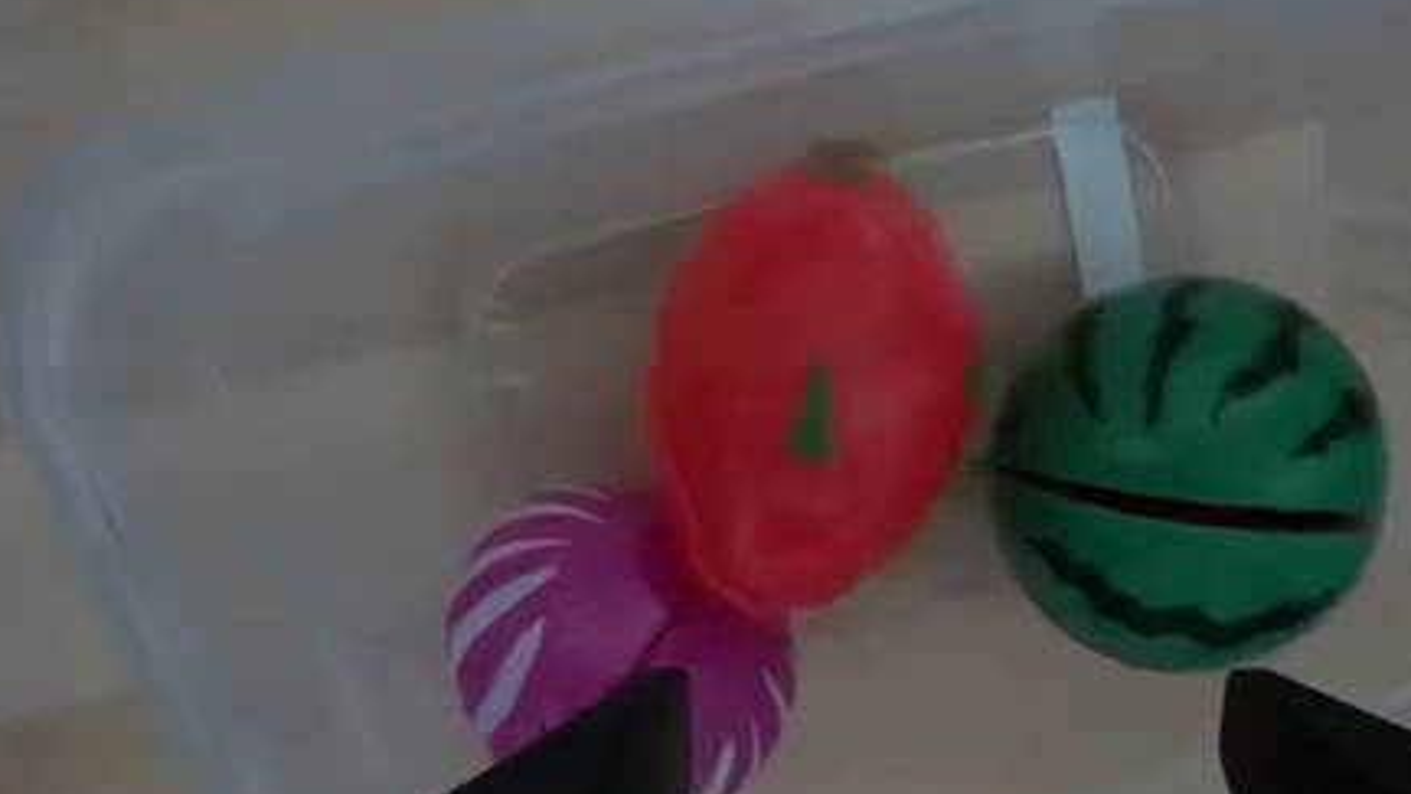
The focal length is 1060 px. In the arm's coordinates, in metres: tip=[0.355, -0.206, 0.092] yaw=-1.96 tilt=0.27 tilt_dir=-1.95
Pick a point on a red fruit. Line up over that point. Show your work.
Red fruit: at (808, 390)
Going straight down, the gripper lands at: (851, 573)
Error right in the image: about -0.006 m
Error up in the image: about 0.027 m
Image right, in the arm's axes = (cos(yaw), sin(yaw)) = (cos(-1.96), sin(-1.96)) = (-0.379, -0.925)
Image up, in the arm's axes = (-sin(yaw), cos(yaw)) = (0.925, -0.379)
Move = error right * image right + error up * image up = -0.006 * (-0.379, -0.925) + 0.027 * (0.925, -0.379) = (0.027, -0.005) m
Goal = tip + move = (0.355, -0.206) + (0.027, -0.005) = (0.382, -0.211) m
Distance to move = sqrt(0.027^2 + (-0.005)^2) = 0.027 m
Lined up before the move (within 0.02 m)? 0.027 >= 0.02, so no
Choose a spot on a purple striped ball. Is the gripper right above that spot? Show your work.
Purple striped ball: at (583, 632)
Going straight down, the gripper lands at: (851, 573)
Error right in the image: about -0.037 m
Error up in the image: about -0.009 m
Image right, in the arm's axes = (cos(yaw), sin(yaw)) = (cos(-1.96), sin(-1.96)) = (-0.379, -0.925)
Image up, in the arm's axes = (-sin(yaw), cos(yaw)) = (0.925, -0.379)
Move = error right * image right + error up * image up = -0.037 * (-0.379, -0.925) + (-0.009) * (0.925, -0.379) = (0.006, 0.038) m
Goal = tip + move = (0.355, -0.206) + (0.006, 0.038) = (0.361, -0.168) m
Distance to move = sqrt(0.006^2 + 0.038^2) = 0.038 m
Lined up (within 0.02 m)? 0.038 >= 0.02, so no
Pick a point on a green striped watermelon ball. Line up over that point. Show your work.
Green striped watermelon ball: at (1187, 468)
Going straight down, the gripper lands at: (851, 573)
Error right in the image: about 0.044 m
Error up in the image: about 0.016 m
Image right, in the arm's axes = (cos(yaw), sin(yaw)) = (cos(-1.96), sin(-1.96)) = (-0.379, -0.925)
Image up, in the arm's axes = (-sin(yaw), cos(yaw)) = (0.925, -0.379)
Move = error right * image right + error up * image up = 0.044 * (-0.379, -0.925) + 0.016 * (0.925, -0.379) = (-0.002, -0.047) m
Goal = tip + move = (0.355, -0.206) + (-0.002, -0.047) = (0.353, -0.253) m
Distance to move = sqrt((-0.002)^2 + (-0.047)^2) = 0.047 m
Lined up before the move (within 0.02 m)? 0.047 >= 0.02, so no
